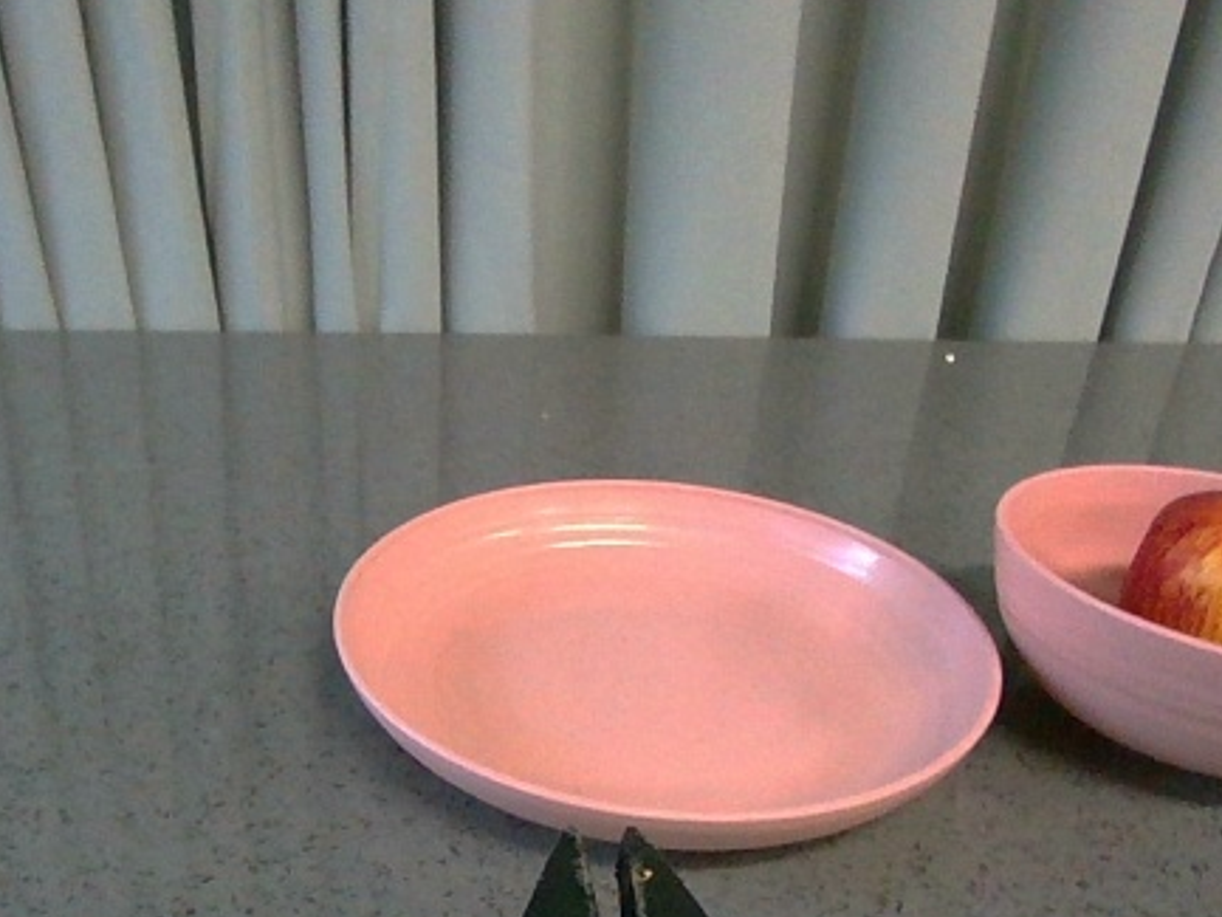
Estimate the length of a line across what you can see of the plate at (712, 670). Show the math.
Actual size ~ 18.0 cm
Edge pixels: (333, 621), (993, 707)
Size in pixels = sqrt((993 - 333)**2 + (707 - 621)**2) = 666 px
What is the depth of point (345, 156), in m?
0.66
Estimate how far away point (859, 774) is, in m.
0.30
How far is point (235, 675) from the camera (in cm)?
35.5
